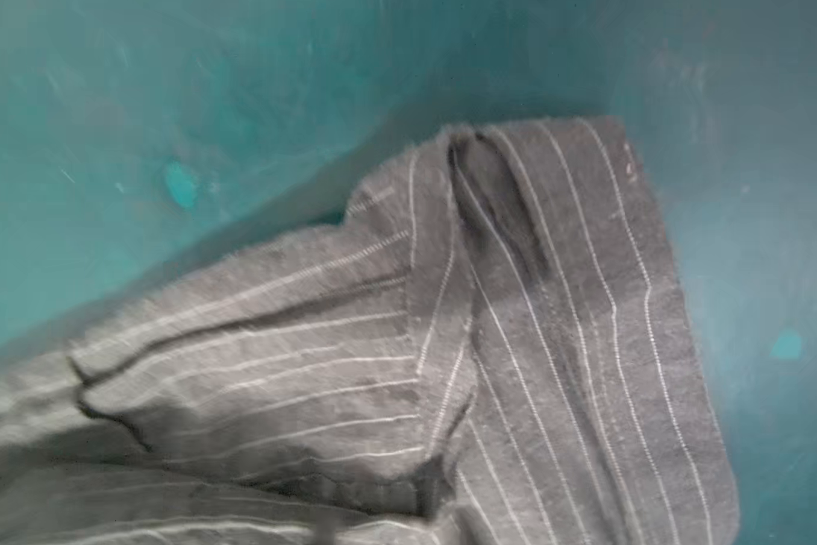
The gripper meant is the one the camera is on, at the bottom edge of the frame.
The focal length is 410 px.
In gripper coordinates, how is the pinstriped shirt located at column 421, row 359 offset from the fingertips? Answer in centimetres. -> 1.7 centimeters right, then 0.9 centimeters up, then 5.5 centimeters forward
